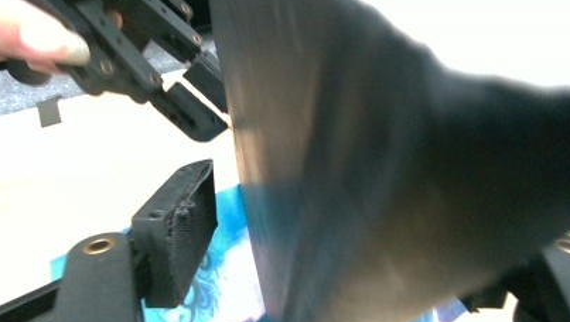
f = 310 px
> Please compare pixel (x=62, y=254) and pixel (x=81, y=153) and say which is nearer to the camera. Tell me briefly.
Pixel (x=62, y=254) is the nearer one.
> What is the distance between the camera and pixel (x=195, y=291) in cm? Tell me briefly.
The depth is 21.0 centimeters.
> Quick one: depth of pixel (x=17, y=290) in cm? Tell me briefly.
About 23.1 centimeters from the camera.
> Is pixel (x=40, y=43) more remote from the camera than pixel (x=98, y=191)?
no
